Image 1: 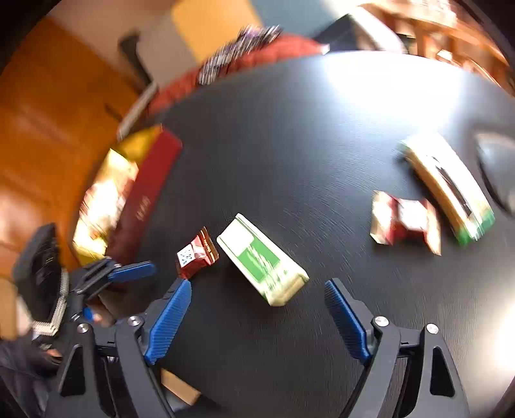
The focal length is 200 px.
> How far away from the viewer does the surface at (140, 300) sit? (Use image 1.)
Somewhere near 235 mm.
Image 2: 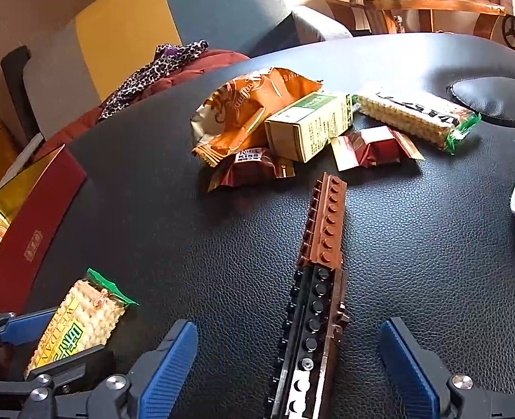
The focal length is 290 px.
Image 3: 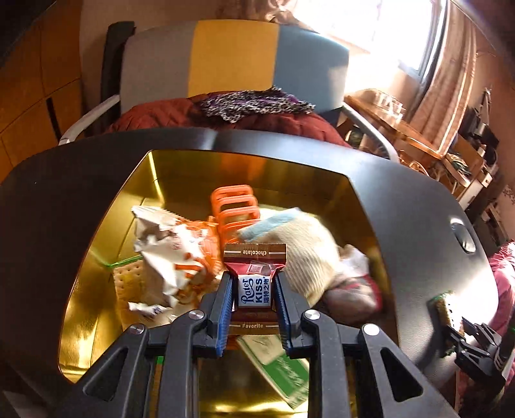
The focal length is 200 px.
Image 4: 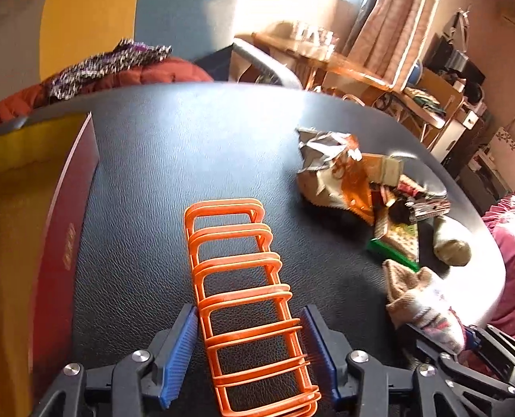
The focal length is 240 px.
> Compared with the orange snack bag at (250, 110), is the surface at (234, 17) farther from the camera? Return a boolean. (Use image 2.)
True
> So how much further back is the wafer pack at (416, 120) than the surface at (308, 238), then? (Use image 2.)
Estimated 52 mm.
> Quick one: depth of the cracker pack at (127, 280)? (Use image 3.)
It's roughly 148 mm from the lens.
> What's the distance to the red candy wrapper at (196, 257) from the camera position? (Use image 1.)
It's 196 mm away.
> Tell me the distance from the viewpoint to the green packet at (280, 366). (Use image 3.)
Somewhere near 108 mm.
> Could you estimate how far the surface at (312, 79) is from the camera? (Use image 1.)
Estimated at 238 mm.
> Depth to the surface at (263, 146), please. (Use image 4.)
290 mm from the camera.
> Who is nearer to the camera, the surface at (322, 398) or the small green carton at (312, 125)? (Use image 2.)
The surface at (322, 398) sits closer.
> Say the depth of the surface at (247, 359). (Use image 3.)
144 mm, roughly.
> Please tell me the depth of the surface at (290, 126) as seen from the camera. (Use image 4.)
Depth: 347 mm.
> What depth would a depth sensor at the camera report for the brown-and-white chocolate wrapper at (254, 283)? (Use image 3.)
It's roughly 108 mm from the lens.
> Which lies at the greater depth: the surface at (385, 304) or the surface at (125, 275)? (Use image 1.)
The surface at (125, 275) is further.
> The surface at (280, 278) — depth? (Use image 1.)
The surface at (280, 278) sits about 136 mm away.
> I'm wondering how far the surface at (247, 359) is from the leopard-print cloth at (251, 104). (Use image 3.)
657 mm or so.
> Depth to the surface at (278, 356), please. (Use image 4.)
136 mm, roughly.
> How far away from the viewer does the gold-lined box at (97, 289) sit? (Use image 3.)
Somewhere near 138 mm.
